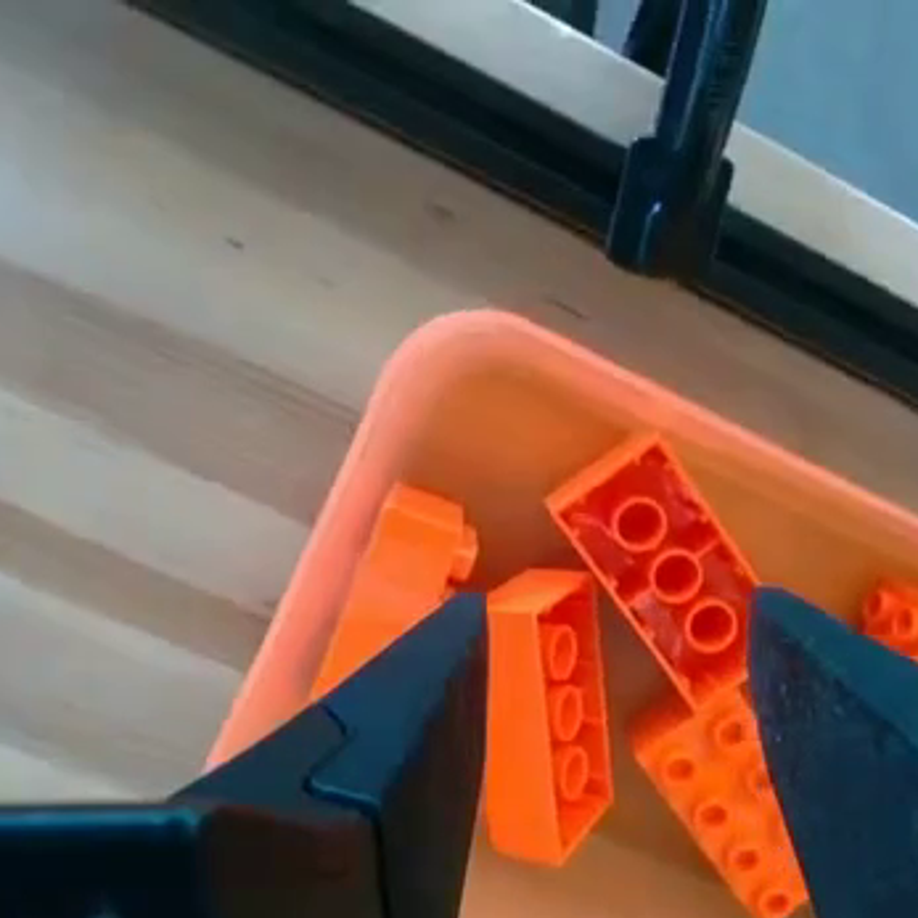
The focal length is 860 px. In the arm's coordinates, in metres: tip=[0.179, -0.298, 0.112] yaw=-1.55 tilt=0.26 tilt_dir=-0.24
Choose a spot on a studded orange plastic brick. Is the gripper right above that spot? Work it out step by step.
Studded orange plastic brick: pixel (630, 514)
Where the gripper would land: (564, 509)
Offset right in the picture ≈ 0.016 m
Offset up in the picture ≈ -0.001 m
Picture right, in the arm's axes = (cos(yaw), sin(yaw)) = (cos(-1.55), sin(-1.55)) = (0.021, -1.000)
Picture up, in the arm's axes = (-sin(yaw), cos(yaw)) = (1.000, 0.021)
Move = offset right * picture right + offset up * picture up = 0.016 * (0.021, -1.000) + (-0.001) * (1.000, 0.021) = (-0.001, -0.016) m
New position = tip + move = (0.179, -0.298) + (-0.001, -0.016) = (0.178, -0.314) m
Length of the move = sqrt((-0.001)^2 + (-0.016)^2) = 0.016 m
Lined up (within 0.02 m)? 0.016 < 0.02, so yes
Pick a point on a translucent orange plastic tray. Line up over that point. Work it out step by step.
Translucent orange plastic tray: pixel (503, 408)
Where the gripper would land: (564, 509)
Offset right in the picture ≈ -0.015 m
Offset up in the picture ≈ 0.023 m
Picture right, in the arm's axes = (cos(yaw), sin(yaw)) = (cos(-1.55), sin(-1.55)) = (0.021, -1.000)
Picture up, in the arm's axes = (-sin(yaw), cos(yaw)) = (1.000, 0.021)
Move = offset right * picture right + offset up * picture up = -0.015 * (0.021, -1.000) + 0.023 * (1.000, 0.021) = (0.023, 0.015) m
New position = tip + move = (0.179, -0.298) + (0.023, 0.015) = (0.202, -0.283) m
Length of the move = sqrt(0.023^2 + 0.015^2) = 0.027 m
Lined up before moving (within 0.02 m)? 0.027 >= 0.02, so no
